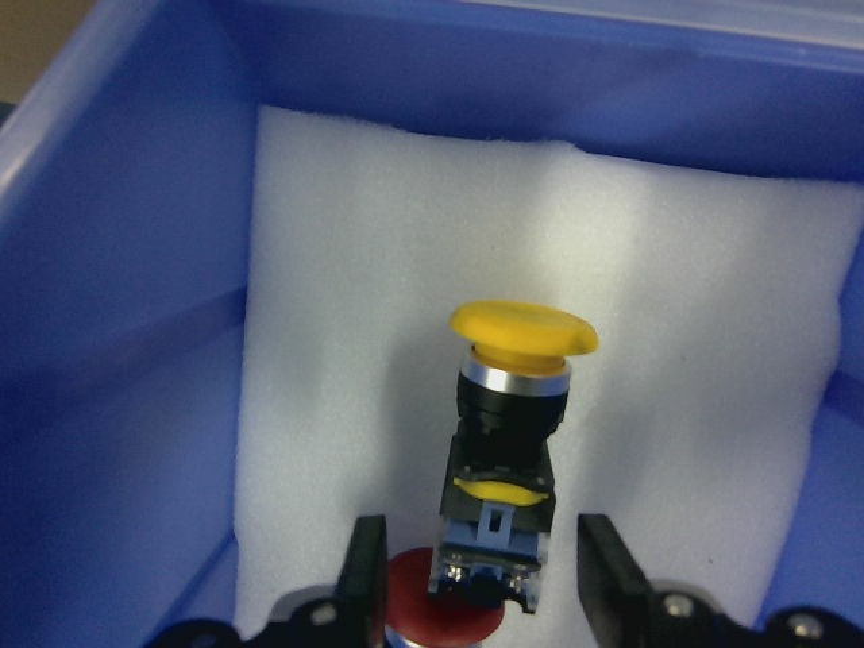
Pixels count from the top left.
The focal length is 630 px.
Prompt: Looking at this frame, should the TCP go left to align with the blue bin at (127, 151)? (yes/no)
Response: yes

